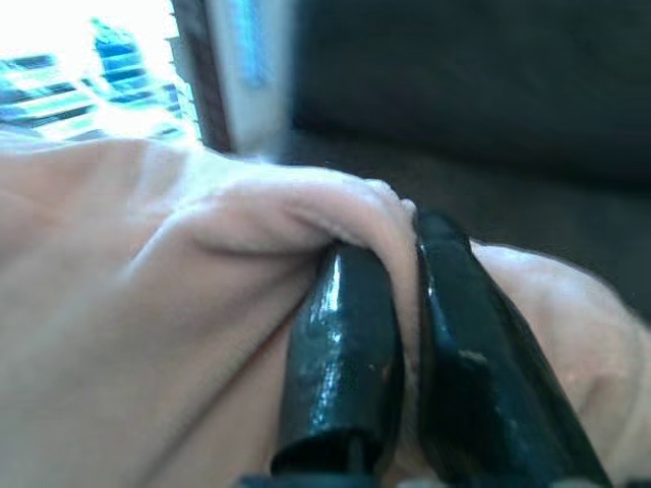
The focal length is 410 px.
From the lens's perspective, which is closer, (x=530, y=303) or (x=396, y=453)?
(x=396, y=453)

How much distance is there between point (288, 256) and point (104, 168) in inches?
2.91

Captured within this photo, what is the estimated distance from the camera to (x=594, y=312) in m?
0.076

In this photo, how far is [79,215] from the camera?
10.6 centimetres

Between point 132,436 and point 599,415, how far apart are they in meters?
0.080

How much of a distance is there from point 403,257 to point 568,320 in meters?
0.036

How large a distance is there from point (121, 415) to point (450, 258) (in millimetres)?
64

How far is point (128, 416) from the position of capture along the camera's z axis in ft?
0.238

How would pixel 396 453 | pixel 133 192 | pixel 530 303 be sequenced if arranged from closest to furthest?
pixel 396 453 < pixel 530 303 < pixel 133 192

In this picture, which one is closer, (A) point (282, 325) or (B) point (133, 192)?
(A) point (282, 325)

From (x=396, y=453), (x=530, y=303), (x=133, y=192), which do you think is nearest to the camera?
(x=396, y=453)

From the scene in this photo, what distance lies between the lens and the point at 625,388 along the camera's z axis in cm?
6.6

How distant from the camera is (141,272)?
0.077 meters

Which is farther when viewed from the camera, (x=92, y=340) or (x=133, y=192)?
(x=133, y=192)

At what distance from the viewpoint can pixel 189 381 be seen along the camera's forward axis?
7.3cm

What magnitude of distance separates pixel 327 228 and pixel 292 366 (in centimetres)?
2.5

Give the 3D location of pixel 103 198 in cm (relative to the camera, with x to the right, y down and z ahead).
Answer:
(-6.0, -1.0, 11.1)

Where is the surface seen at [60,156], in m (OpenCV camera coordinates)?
(-0.073, -0.022, 0.113)

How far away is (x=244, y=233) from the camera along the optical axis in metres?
0.075

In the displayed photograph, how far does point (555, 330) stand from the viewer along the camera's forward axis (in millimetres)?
75

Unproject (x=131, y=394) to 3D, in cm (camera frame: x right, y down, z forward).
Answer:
(-3.5, 2.9, 7.4)

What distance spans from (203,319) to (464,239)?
0.161 ft

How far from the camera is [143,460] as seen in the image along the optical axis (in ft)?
0.230
